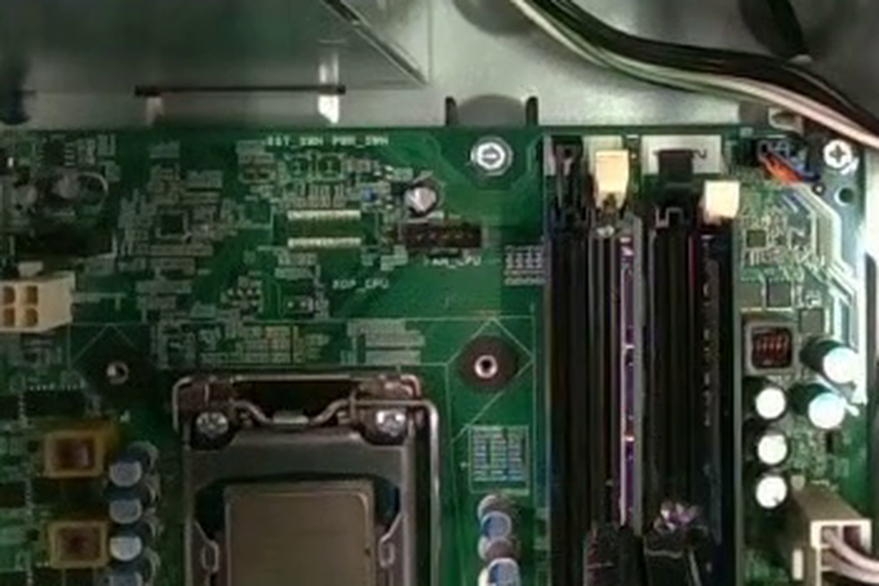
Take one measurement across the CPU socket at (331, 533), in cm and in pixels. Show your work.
True size ≈ 5.0 cm
Opposite edges: (186, 541), (436, 528)
Size in the image = √((436 - 186)² + (541 - 528)²) = 250 px
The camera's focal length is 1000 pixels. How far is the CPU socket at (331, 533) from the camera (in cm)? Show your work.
Depth = focal length · true size / size in the image = 1000 · 5.0 / 250 = 20.0 cm
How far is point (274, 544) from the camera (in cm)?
19.8
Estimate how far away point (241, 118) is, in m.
0.21
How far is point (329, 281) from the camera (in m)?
0.20
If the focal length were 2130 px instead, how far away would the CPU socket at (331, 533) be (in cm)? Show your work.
Depth = focal length · true size / size in the image = 2130 · 5.0 / 250 = 42.6 cm
